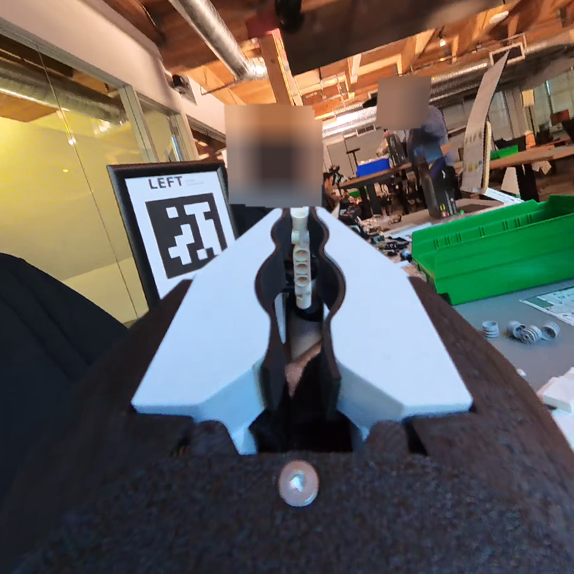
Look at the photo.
Q1. How far away from the viewer does the surface at (x=102, y=179) sit?
A1. Around 102.1 inches.

Q2. How far away from the viewer does the surface at (x=416, y=17) sit?
A2. Around 136.2 inches.

Q3. How far away from the viewer does the surface at (x=248, y=548) sit?
A3. Around 1.9 inches.

Q4. How far away from the viewer does the surface at (x=425, y=383) sit?
A4. Around 2.7 inches.

Q5. How far away from the viewer does the surface at (x=509, y=262) sit?
A5. Around 19.8 inches.

Q6. How far away from the viewer does the surface at (x=199, y=184) sit?
A6. Around 27.9 inches.

Q7. The surface at (x=352, y=207) — depth?
A7. Around 89.9 inches.

